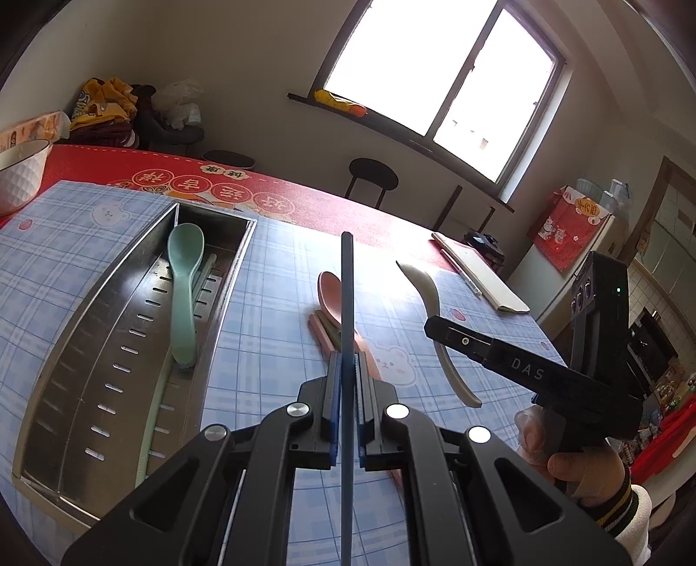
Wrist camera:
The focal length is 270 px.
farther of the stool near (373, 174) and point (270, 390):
the stool near (373, 174)
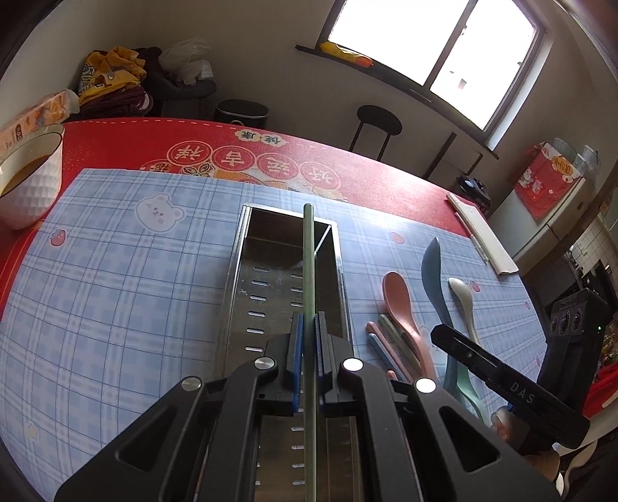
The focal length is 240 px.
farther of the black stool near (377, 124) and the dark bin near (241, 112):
the black stool
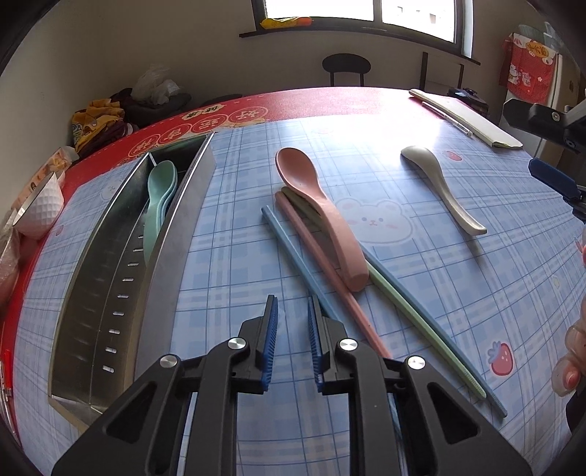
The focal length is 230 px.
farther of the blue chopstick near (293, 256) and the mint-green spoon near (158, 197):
the mint-green spoon
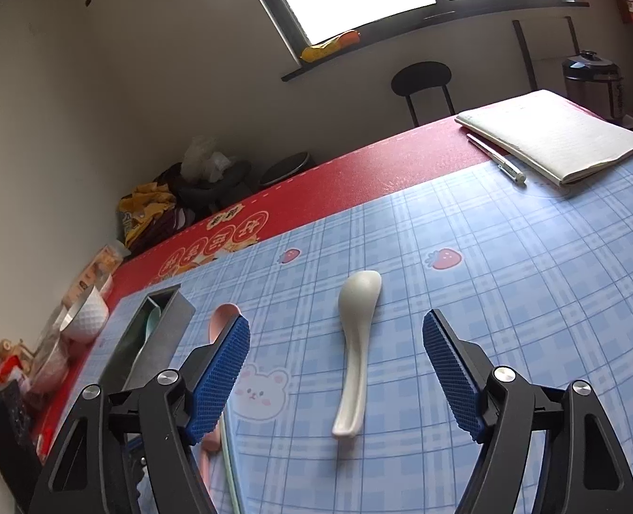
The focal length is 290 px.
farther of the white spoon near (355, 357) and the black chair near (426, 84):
the black chair
